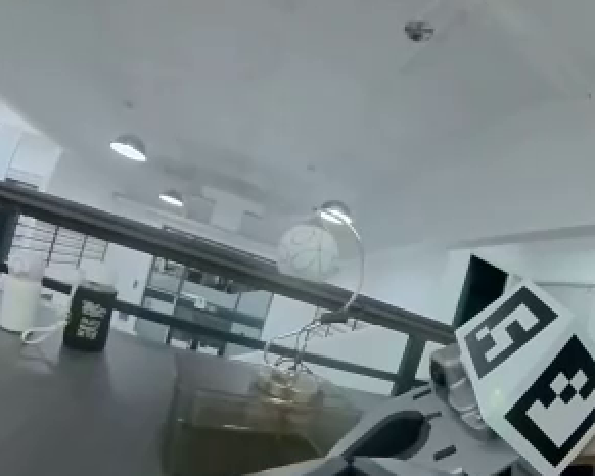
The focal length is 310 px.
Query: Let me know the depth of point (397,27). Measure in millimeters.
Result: From the viewpoint of this photo, point (397,27) is 2674 millimeters away.
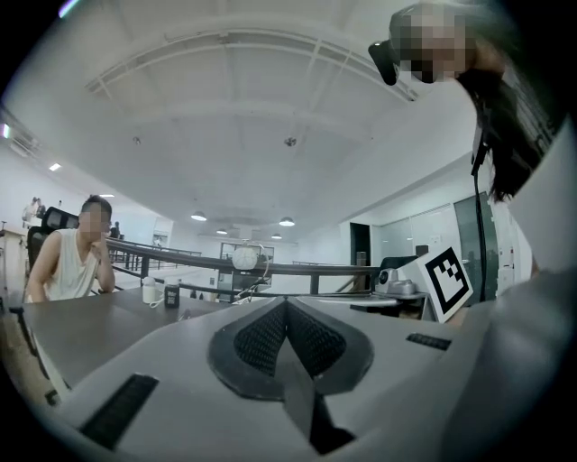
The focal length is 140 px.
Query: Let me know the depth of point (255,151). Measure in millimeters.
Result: From the viewpoint of this photo, point (255,151) is 3001 millimeters away.
